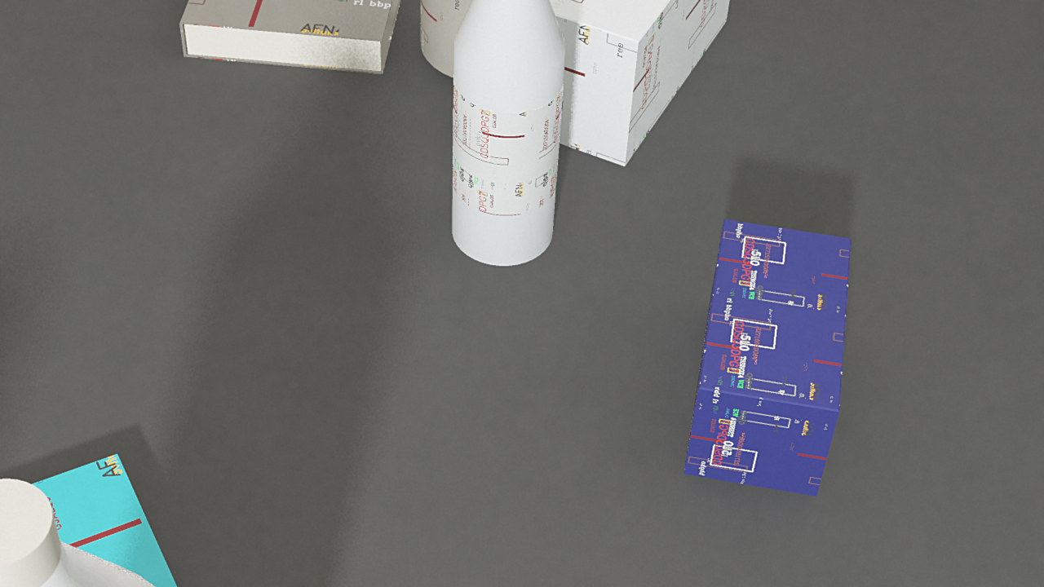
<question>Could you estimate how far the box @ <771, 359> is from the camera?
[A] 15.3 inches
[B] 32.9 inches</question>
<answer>[B]</answer>
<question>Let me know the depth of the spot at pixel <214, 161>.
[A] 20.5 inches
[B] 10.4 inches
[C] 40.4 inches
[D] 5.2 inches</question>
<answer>[C]</answer>
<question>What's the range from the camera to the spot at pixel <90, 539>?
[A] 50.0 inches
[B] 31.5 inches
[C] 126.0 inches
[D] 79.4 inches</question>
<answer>[B]</answer>
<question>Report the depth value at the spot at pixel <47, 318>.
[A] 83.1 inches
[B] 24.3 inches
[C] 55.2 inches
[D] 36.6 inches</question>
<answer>[D]</answer>
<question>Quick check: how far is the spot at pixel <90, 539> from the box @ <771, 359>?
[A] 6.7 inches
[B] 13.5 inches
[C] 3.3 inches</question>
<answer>[B]</answer>
